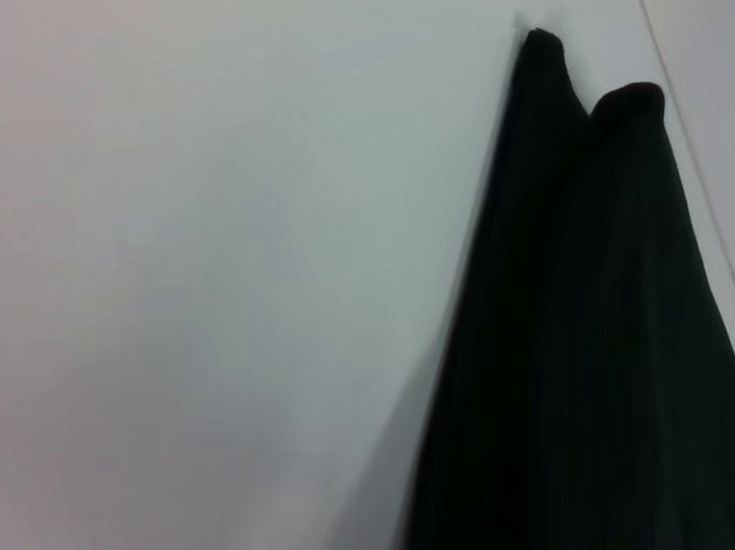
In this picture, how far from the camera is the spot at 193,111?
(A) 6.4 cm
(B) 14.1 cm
(B) 14.1 cm
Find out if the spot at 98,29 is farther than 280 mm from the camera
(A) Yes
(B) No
(B) No
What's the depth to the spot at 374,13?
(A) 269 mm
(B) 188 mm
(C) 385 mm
(B) 188 mm
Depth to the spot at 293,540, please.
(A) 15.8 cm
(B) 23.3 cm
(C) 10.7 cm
(A) 15.8 cm
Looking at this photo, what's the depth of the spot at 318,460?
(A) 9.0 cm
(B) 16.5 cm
(B) 16.5 cm
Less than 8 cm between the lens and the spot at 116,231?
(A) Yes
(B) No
(B) No
